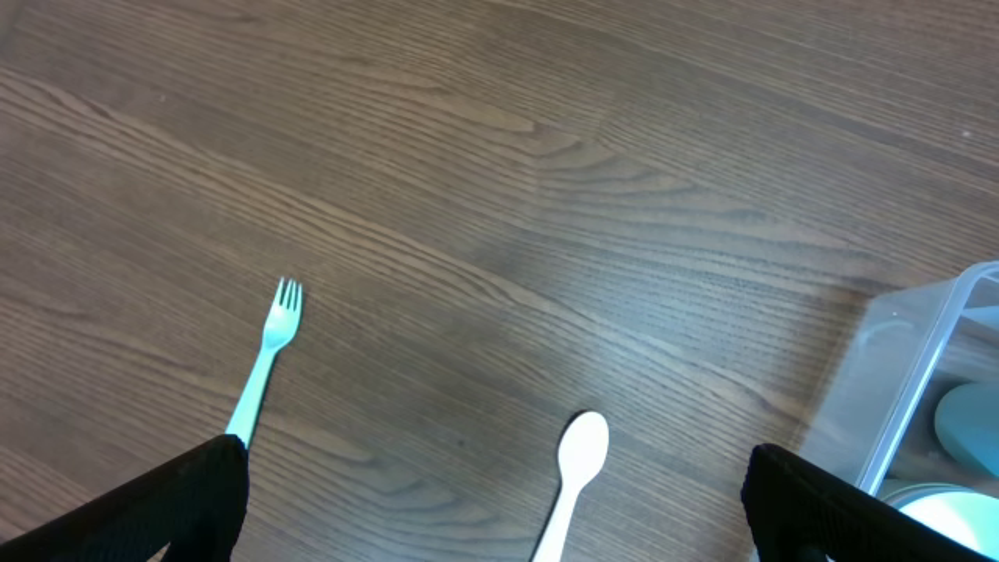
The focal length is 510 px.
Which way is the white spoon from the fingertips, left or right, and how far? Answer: About 2.3 inches to the right, I think.
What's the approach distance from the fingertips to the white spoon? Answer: Approximately 8.0 inches.
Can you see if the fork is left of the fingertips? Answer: yes
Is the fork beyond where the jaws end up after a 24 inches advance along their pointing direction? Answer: no
